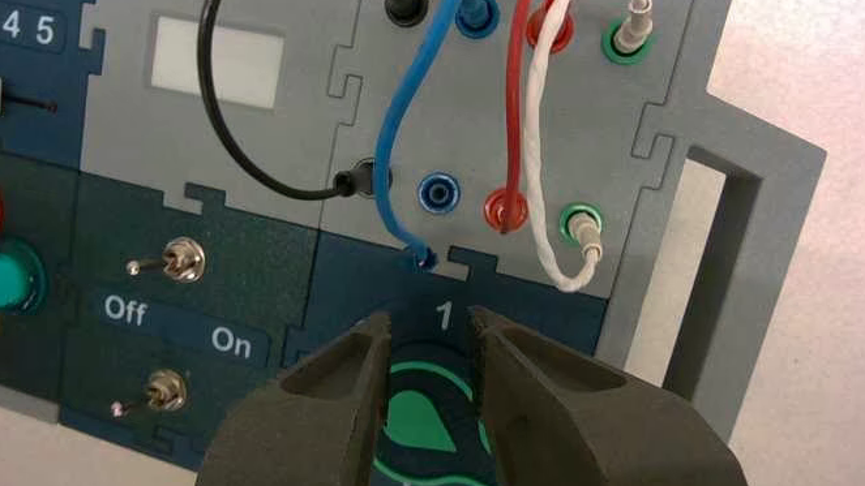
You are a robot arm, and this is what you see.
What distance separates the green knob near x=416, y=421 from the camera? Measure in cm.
17.4

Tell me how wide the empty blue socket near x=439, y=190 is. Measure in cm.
1.4

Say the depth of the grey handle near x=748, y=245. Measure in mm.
166

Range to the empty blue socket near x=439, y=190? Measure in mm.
182

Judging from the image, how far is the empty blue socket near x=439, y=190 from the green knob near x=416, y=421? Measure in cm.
7.4

